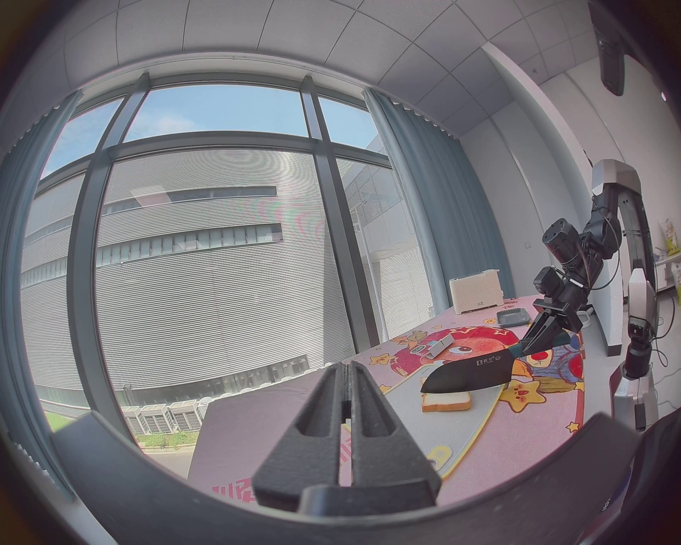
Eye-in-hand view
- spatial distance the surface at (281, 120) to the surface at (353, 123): 0.737 m
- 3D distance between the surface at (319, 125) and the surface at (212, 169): 0.796 m
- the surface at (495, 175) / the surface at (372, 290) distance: 2.624 m
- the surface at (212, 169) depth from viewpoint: 0.848 m
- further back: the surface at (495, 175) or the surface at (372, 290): The surface at (495, 175)
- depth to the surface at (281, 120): 1.118 m
